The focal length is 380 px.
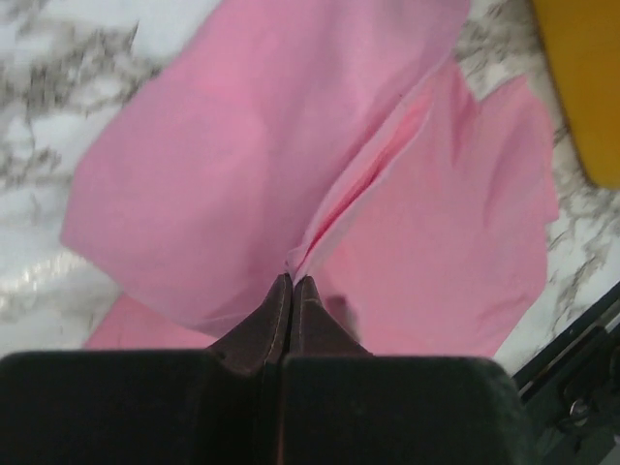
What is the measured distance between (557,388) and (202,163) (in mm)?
441

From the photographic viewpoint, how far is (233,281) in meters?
0.27

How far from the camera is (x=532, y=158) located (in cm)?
40.4

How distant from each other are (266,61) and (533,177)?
1.005 feet

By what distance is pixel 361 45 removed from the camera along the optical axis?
28.3 centimetres

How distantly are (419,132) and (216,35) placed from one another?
18.9cm

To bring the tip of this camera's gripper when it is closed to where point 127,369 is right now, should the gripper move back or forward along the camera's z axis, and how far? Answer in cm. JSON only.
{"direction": "back", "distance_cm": 11.7}

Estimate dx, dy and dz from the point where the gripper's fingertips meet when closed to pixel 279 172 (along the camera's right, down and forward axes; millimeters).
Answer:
(-18, -66, 131)

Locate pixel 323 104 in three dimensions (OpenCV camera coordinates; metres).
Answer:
(0.008, -0.098, 0.280)

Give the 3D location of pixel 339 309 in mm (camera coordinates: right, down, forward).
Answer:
(22, 60, 316)

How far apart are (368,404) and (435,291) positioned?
34.5 cm

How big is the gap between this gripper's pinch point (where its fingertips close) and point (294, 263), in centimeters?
1.0

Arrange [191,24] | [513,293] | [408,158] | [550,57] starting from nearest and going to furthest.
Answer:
[191,24], [408,158], [513,293], [550,57]

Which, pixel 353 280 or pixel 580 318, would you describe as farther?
pixel 580 318

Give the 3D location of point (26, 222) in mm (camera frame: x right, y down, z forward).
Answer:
(-180, -9, 236)

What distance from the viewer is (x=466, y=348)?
0.36 metres

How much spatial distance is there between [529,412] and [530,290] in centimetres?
13.2

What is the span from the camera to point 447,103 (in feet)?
1.19

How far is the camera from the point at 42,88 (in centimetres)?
24.1

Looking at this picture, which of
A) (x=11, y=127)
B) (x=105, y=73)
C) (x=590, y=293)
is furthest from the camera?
(x=590, y=293)

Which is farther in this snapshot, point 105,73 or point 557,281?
point 557,281

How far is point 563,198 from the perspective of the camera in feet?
1.42

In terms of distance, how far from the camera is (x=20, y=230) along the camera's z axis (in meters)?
0.23

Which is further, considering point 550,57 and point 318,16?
point 550,57

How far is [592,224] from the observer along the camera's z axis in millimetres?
451

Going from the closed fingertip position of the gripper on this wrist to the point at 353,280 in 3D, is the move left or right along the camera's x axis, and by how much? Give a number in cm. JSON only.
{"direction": "right", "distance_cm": 4.1}

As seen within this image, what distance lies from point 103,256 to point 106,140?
7.7 centimetres
